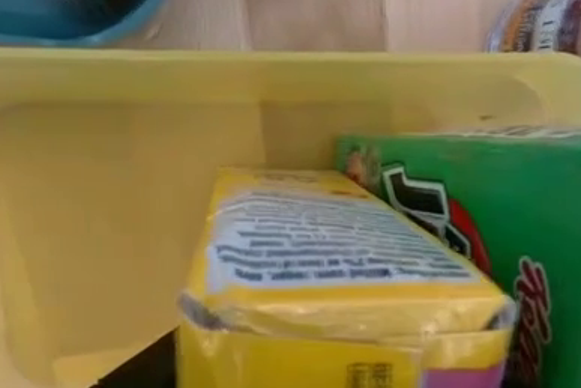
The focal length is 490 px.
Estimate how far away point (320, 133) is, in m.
0.173
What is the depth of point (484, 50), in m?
0.174
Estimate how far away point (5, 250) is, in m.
0.175
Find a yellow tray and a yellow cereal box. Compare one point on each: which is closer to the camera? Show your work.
Yellow tray: at (6, 166), depth ≈ 16.8 cm
Yellow cereal box: at (344, 331), depth ≈ 5.8 cm
Depths: 5.8 < 16.8
Answer: yellow cereal box
